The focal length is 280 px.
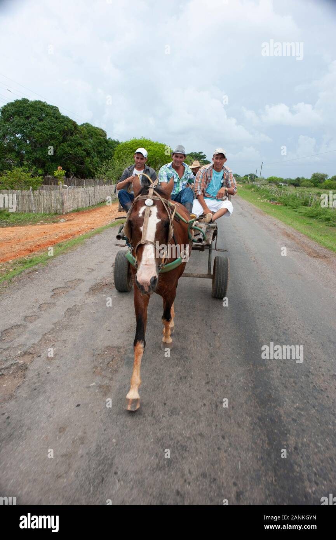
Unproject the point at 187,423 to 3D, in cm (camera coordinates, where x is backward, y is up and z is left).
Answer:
(-246, -137, -17)

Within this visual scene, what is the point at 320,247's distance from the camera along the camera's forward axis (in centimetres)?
956

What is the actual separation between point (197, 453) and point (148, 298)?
56.7 inches

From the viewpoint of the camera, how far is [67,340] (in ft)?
11.7

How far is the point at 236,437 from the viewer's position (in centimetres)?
236

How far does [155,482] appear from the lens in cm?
199

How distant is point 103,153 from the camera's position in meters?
33.1

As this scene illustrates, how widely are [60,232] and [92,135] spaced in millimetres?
25867

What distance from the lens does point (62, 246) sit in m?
7.99

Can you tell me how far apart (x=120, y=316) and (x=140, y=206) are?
6.98 ft

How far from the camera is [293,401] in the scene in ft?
9.12

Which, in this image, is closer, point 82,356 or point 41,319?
point 82,356

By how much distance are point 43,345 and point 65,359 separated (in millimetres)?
432

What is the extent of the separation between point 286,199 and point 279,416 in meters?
25.5

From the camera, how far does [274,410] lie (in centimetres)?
266

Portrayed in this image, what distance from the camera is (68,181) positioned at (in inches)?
1085

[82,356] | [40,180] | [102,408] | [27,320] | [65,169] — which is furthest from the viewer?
[65,169]

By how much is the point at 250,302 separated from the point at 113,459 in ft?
11.5

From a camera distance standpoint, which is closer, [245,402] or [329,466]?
[329,466]

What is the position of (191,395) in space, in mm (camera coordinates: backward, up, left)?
(-2783, -1268, -235)

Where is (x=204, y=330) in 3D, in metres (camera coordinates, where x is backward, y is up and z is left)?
(-3.99, -0.87, -0.53)
